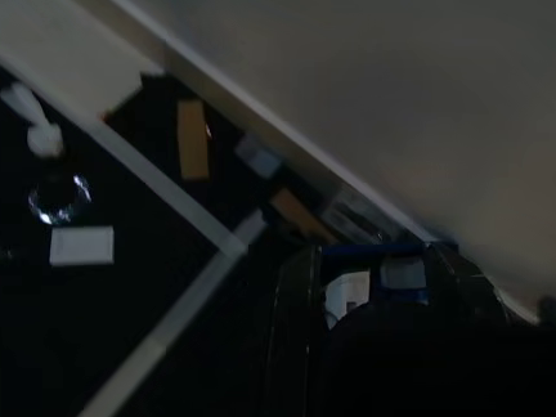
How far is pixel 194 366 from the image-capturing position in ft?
2.366

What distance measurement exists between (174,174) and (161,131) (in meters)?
0.069

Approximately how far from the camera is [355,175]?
2.421 ft

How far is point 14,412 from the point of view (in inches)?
26.37

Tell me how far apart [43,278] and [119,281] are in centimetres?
9.1

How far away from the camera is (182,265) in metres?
0.752

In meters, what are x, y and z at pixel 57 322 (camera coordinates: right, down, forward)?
(-0.275, 0.142, 0.704)

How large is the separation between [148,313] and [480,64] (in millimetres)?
518

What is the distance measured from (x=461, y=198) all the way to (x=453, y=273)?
53.3 centimetres

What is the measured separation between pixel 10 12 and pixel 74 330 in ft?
1.565

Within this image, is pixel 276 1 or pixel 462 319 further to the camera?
pixel 276 1

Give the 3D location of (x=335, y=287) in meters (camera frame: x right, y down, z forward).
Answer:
(0.069, 0.093, 0.627)

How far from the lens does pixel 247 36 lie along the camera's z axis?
643mm

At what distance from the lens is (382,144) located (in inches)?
25.23

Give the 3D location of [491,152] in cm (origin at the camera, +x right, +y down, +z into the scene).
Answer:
(22.3, -5.8, 53.0)

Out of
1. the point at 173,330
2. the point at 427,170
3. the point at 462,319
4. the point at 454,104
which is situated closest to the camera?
the point at 462,319

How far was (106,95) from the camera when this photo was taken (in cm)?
80.1

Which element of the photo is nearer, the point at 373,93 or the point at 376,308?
the point at 376,308

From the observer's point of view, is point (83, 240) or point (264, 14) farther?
point (83, 240)

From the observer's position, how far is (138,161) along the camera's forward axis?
780mm

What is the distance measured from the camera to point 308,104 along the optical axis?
0.676 metres

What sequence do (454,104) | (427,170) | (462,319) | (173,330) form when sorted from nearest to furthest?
(462,319) → (454,104) → (427,170) → (173,330)

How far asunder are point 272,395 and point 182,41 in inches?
28.60
